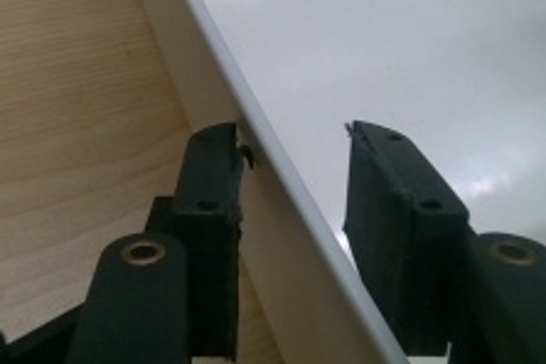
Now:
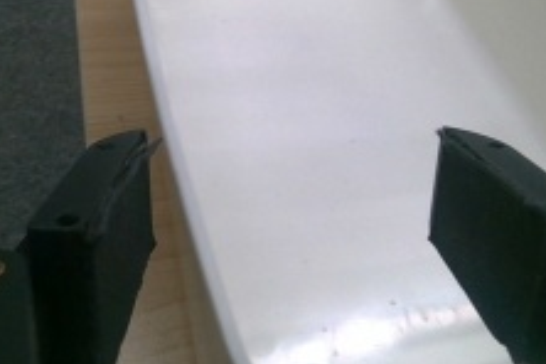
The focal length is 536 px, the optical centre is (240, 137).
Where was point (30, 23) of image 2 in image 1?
out of view
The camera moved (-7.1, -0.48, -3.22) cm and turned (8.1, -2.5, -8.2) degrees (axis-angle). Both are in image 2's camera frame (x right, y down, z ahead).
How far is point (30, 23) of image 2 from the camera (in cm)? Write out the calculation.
In image 1: out of view, so can't triangulate
Depth ≈ 113.3 cm
